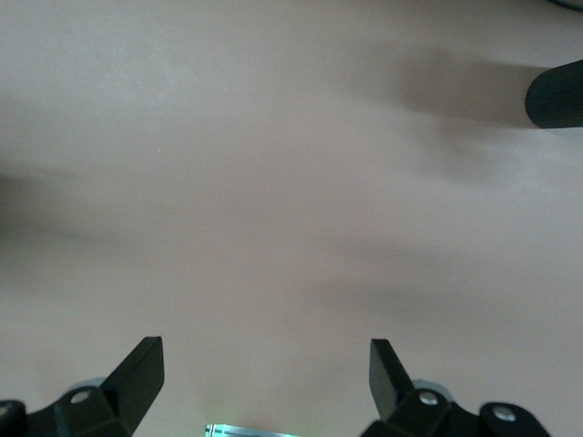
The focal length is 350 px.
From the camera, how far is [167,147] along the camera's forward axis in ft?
1.890

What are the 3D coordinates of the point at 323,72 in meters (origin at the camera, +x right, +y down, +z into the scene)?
(0.047, -0.233, 0.556)

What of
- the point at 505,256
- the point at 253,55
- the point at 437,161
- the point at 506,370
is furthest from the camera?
the point at 506,370

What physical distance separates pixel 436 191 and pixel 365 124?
16.9 centimetres

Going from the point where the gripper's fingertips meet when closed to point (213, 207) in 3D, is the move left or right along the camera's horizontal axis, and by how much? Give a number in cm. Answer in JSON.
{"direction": "left", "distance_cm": 12.5}

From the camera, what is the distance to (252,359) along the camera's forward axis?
0.667 m

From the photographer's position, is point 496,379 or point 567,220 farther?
point 496,379

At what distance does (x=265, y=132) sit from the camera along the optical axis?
22.62 inches

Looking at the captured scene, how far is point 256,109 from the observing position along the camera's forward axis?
56.6 centimetres

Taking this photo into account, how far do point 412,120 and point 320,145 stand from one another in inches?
6.13

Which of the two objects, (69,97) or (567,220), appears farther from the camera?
(567,220)

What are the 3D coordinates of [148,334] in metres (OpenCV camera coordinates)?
(-0.271, 0.213, 0.651)

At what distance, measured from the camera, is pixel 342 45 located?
548 mm

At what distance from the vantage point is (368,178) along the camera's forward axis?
0.595 meters

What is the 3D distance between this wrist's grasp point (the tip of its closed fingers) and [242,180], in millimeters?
451

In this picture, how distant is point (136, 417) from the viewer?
12.2 centimetres

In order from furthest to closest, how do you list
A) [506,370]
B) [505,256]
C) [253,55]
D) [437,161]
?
1. [506,370]
2. [505,256]
3. [437,161]
4. [253,55]

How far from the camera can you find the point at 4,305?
63.1cm

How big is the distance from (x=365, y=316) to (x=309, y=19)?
0.512 meters

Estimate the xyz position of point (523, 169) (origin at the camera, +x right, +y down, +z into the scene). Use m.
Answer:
(0.392, -0.086, 0.597)

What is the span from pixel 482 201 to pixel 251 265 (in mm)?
417

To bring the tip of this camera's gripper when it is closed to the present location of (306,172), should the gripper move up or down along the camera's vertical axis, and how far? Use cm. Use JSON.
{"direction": "up", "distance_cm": 13.9}

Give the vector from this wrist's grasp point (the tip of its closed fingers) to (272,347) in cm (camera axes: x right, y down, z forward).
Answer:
(-2.9, 18.0, 49.8)

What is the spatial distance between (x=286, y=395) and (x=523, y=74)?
706 millimetres

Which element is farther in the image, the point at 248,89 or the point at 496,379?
the point at 496,379

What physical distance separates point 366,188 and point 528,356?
467 millimetres

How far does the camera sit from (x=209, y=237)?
0.612m
